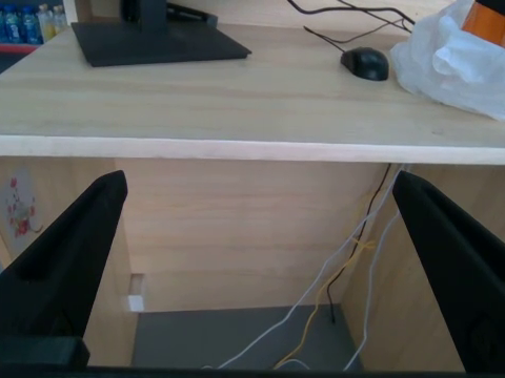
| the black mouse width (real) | 0.066 meters. |
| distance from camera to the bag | 0.344 meters. |
